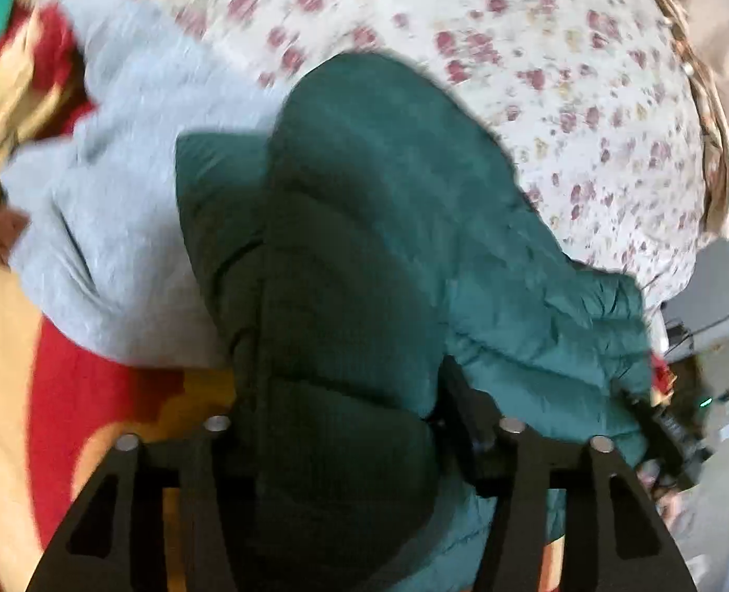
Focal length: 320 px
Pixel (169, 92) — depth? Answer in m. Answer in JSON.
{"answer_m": 0.145}
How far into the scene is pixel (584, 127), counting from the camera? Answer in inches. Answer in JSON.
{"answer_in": 11.1}
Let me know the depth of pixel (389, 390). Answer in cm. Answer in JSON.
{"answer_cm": 8.5}
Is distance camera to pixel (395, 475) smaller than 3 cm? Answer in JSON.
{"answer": false}
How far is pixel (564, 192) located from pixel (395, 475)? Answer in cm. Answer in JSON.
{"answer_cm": 39.9}
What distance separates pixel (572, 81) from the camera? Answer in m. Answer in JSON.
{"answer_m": 0.241}
